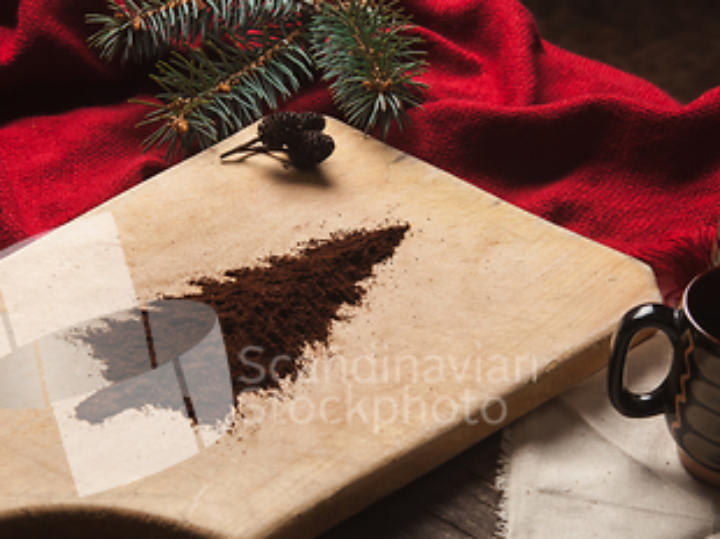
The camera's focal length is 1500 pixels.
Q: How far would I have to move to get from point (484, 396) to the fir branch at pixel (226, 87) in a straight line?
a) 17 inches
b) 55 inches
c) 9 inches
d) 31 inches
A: c) 9 inches
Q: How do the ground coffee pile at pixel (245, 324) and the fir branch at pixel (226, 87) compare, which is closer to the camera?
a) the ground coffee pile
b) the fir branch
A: a) the ground coffee pile
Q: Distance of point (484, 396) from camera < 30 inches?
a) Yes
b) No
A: a) Yes
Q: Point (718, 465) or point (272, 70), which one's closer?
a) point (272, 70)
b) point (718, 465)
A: b) point (718, 465)
